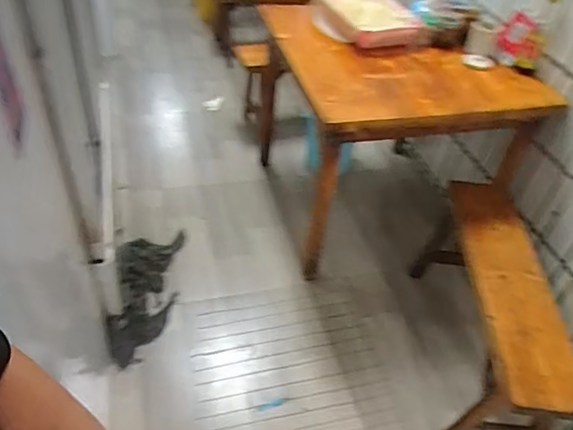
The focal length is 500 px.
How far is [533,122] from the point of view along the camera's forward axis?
63.82 inches

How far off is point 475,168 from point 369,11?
2.690ft

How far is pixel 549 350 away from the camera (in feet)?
3.98

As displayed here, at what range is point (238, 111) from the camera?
2577mm

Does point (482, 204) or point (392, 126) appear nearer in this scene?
point (392, 126)

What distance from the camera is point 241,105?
8.621 ft

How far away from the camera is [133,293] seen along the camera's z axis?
1.63m

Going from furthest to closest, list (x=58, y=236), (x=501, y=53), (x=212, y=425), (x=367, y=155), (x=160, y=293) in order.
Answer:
(x=367, y=155)
(x=501, y=53)
(x=160, y=293)
(x=212, y=425)
(x=58, y=236)

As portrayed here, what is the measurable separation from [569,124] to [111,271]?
4.758ft

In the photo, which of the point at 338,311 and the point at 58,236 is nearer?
the point at 58,236

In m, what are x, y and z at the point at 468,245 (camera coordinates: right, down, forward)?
(0.546, 0.091, 1.503)

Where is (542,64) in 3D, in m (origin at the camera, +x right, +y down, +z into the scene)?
(0.923, -0.543, 1.808)

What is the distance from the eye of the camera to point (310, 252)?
6.069 feet

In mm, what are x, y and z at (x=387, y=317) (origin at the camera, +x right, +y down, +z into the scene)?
(349, 356, 1738)

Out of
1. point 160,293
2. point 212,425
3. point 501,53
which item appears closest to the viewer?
point 212,425

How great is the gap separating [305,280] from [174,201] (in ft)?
2.08

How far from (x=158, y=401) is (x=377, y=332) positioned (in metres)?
0.73

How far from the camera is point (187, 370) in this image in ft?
5.01

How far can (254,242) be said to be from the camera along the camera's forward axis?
191.7 centimetres

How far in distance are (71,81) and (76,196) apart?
14.32 inches

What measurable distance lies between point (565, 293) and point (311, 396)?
89.9cm

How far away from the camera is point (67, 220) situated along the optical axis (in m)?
1.26

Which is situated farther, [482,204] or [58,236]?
[482,204]
